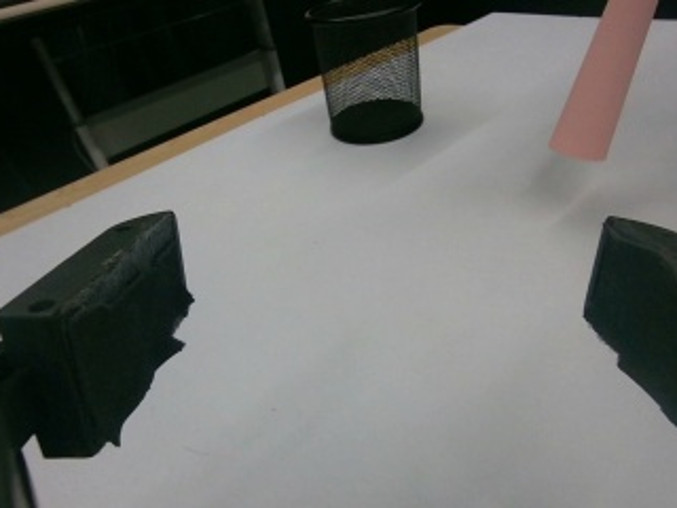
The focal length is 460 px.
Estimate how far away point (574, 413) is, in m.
0.174
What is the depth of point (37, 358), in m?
0.064
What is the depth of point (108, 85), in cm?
153.0
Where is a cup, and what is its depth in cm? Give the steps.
Pixel: (367, 68)
Endpoints: (323, 72), (418, 70)
Size in pixels = sqrt((418 - 323)**2 + (72 - 70)**2) = 95 px
Real size ~ 7.7 cm
Depth = focal length * real size / size in pixels = 460 * 7.7 / 95 = 37.3 cm
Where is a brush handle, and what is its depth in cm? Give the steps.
Pixel: (604, 79)
Endpoints: (581, 67), (629, 85)
Size in pixels = sqrt((629 - 581)**2 + (85 - 67)**2) = 51 px
Real size ~ 2.4 cm
Depth = focal length * real size / size in pixels = 460 * 2.4 / 51 = 21.6 cm
